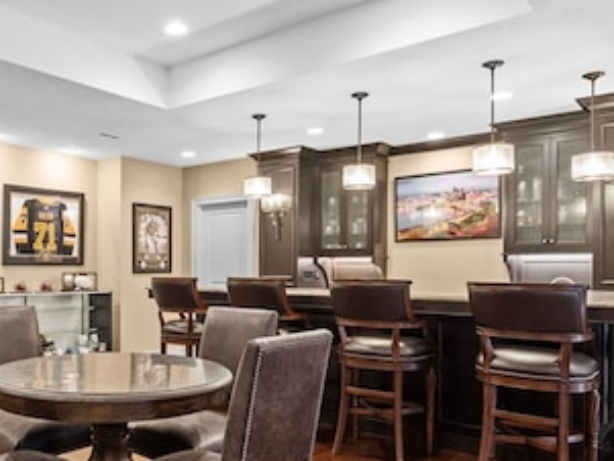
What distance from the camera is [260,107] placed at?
483cm

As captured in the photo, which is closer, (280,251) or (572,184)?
(572,184)

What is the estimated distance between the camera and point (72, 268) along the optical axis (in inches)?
251

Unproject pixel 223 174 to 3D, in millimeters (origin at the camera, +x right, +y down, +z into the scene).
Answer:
(-1111, -710, 7401)

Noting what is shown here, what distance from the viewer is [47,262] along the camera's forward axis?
6.05 metres

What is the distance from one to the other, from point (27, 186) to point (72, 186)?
2.07 feet

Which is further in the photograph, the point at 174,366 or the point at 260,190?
the point at 260,190

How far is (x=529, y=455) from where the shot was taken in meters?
3.71

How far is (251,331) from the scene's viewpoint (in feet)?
9.06

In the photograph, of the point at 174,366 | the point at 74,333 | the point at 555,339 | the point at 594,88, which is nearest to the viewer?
the point at 174,366

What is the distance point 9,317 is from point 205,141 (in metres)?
3.67

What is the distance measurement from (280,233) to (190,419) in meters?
4.33

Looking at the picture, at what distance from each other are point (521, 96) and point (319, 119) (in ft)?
5.13

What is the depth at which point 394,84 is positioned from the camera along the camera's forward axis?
14.5 feet

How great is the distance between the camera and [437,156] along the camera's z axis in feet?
21.3

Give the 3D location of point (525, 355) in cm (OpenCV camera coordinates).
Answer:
(107, 66, 325)

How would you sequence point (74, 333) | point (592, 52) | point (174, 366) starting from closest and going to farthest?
point (174, 366) → point (592, 52) → point (74, 333)

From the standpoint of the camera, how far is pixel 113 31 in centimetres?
391

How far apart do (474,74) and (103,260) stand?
4.42 m

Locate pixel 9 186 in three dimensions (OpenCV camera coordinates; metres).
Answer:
(-3.16, -0.48, 5.69)

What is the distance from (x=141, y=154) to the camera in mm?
6552

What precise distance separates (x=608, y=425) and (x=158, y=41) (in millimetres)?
3837
